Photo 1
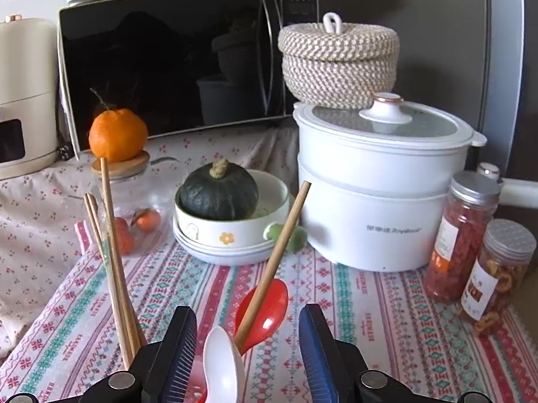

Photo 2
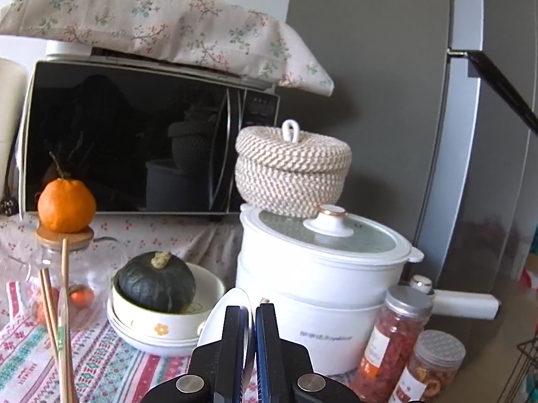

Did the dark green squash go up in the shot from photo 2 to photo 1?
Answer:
yes
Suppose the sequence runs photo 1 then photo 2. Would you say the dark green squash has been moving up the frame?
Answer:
no
